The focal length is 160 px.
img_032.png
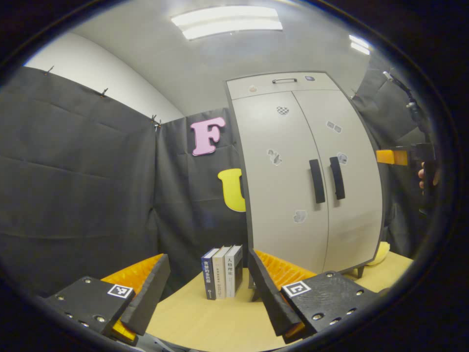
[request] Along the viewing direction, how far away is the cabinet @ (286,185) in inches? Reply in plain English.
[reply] Around 19.3 inches.
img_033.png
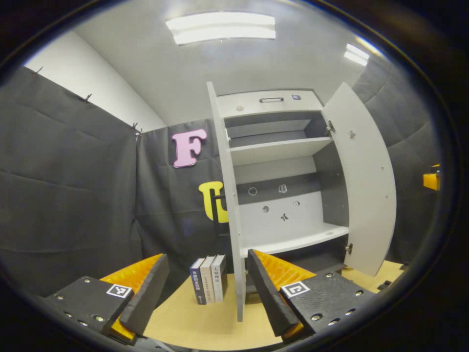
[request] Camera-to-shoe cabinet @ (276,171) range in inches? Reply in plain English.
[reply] Approximately 34.5 inches.
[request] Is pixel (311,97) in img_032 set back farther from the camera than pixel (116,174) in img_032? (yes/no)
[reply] No
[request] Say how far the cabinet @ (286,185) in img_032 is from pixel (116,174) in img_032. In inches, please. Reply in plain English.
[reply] Approximately 36.7 inches.
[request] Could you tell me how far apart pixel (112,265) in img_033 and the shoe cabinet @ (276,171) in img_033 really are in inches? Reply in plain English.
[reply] They're about 47.1 inches apart.
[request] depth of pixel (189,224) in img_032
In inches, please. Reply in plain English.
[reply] Close to 41.4 inches.
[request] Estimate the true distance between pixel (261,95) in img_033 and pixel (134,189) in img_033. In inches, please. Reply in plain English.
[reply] Best guess: 44.5 inches.
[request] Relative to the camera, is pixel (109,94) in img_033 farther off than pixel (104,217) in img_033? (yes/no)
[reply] Yes
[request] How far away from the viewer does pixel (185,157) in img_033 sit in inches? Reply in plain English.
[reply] It's about 46.3 inches away.
